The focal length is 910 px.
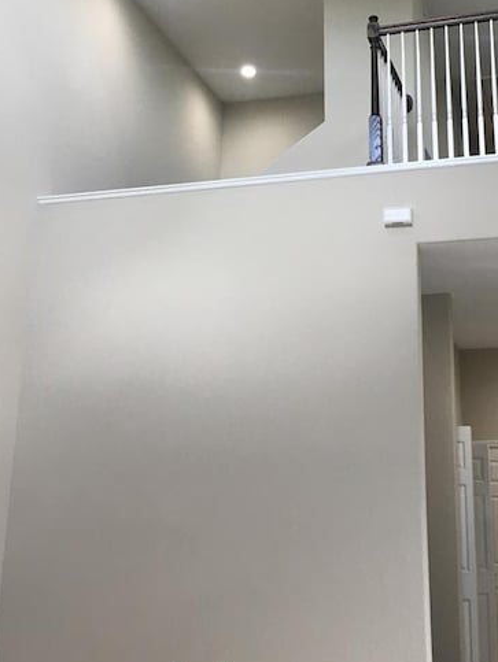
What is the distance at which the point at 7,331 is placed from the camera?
239 inches

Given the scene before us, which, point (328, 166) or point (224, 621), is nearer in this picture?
point (224, 621)

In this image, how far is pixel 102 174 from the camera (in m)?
7.28

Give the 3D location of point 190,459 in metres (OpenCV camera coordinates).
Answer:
(-0.35, 0.77, 5.69)

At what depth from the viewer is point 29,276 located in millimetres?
6322

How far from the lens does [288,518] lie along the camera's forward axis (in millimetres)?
5406

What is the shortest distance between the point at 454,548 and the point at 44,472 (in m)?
2.84

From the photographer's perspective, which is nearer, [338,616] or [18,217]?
[338,616]

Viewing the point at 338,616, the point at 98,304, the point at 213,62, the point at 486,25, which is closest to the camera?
the point at 338,616

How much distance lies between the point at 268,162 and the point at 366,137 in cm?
318

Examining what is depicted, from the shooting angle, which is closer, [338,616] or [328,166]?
[338,616]

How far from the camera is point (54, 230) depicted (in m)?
6.37

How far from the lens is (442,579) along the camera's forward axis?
649 cm

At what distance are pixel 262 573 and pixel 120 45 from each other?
4.61 metres

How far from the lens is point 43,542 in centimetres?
589

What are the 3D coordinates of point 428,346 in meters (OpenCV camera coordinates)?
(1.36, 0.11, 6.84)

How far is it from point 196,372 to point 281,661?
68.4 inches

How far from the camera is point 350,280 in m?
5.57

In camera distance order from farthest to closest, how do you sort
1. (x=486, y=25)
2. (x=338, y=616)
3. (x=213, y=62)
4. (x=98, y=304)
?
1. (x=213, y=62)
2. (x=486, y=25)
3. (x=98, y=304)
4. (x=338, y=616)

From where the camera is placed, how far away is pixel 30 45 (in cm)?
631

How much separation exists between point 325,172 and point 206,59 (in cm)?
396

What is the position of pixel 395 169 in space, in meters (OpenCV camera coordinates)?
(0.92, -1.02, 5.61)

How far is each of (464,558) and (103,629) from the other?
259 cm
